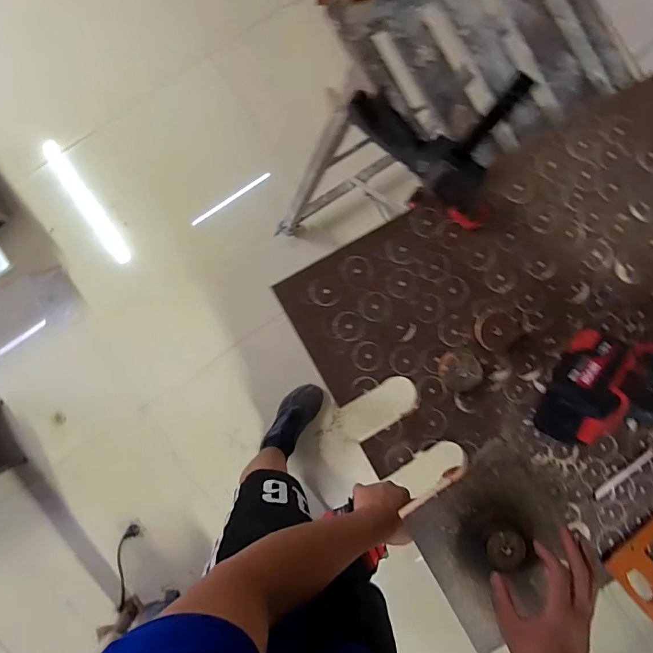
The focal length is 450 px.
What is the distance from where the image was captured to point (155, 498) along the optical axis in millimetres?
1454

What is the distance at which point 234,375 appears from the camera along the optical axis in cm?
146.0

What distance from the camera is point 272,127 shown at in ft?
5.33

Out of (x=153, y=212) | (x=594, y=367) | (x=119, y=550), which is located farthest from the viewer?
(x=153, y=212)

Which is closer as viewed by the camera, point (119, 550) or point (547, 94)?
point (547, 94)

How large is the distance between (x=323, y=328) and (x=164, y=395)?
108.2 centimetres

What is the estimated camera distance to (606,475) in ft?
1.88

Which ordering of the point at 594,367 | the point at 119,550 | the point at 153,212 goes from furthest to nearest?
the point at 153,212, the point at 119,550, the point at 594,367

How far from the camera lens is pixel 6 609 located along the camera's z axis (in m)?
1.46

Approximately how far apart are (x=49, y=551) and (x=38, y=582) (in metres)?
0.12

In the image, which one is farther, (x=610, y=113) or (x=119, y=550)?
(x=119, y=550)

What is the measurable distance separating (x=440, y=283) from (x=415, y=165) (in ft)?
0.47

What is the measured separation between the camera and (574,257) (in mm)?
573

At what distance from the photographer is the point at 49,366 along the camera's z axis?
1.43 metres

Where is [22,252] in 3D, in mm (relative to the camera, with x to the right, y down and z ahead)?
(-955, -228, 1413)

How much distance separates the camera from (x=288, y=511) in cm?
76.0

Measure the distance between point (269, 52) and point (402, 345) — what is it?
54.82 inches

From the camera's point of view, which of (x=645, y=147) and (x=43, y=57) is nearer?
(x=645, y=147)

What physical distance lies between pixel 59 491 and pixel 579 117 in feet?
5.39

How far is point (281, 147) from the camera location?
164.7 centimetres

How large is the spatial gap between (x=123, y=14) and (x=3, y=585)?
1.92 m

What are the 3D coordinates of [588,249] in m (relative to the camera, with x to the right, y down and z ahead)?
(0.328, -0.094, 0.573)

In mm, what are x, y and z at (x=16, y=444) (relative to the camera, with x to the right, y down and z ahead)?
(-989, 381, 1413)
